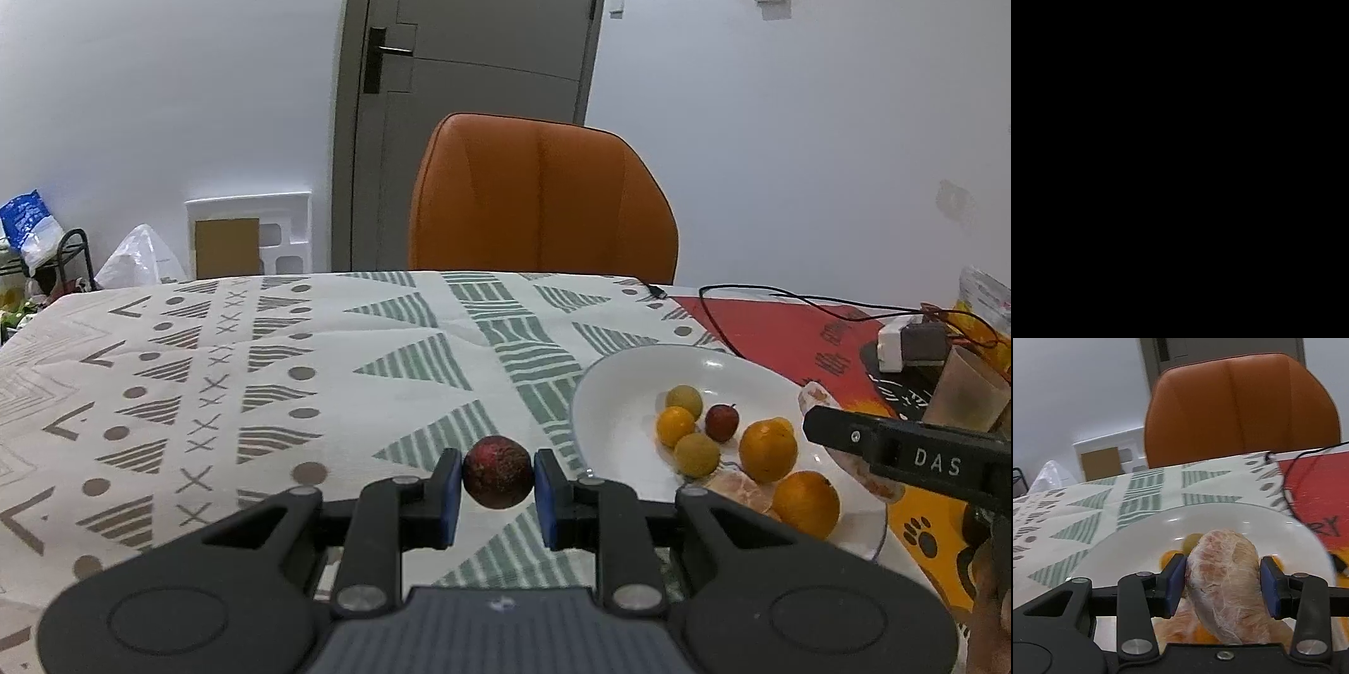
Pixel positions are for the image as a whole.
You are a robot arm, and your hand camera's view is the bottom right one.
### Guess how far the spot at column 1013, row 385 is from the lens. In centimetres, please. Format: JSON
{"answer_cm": 157.0}

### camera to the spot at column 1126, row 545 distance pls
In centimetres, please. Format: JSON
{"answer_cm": 27.9}

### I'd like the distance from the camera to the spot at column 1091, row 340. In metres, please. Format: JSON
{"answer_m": 1.445}

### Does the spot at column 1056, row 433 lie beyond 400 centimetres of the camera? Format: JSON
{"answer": false}

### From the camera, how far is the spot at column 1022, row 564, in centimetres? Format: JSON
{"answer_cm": 32.7}

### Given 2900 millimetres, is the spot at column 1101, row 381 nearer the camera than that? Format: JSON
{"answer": true}

